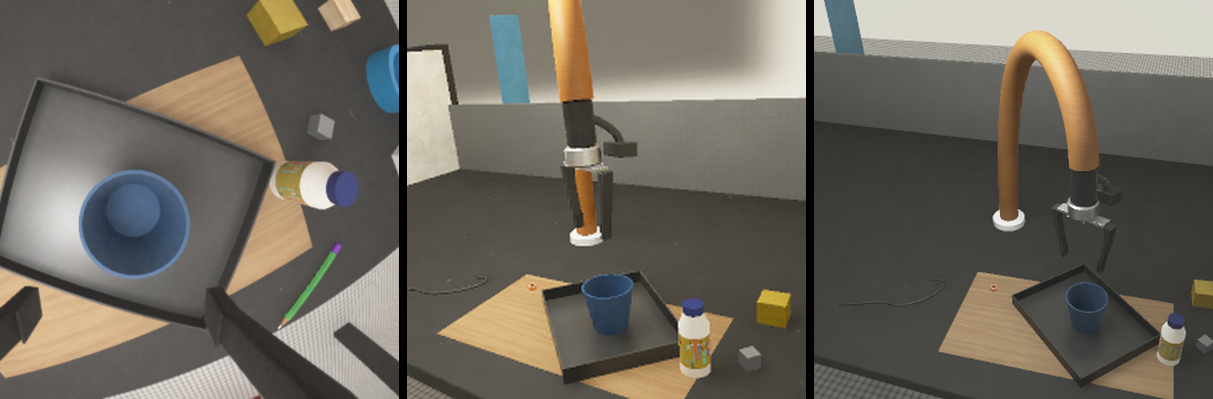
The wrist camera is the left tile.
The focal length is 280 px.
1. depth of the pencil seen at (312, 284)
0.353 m.
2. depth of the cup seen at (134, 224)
0.286 m.
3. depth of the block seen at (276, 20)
0.262 m.
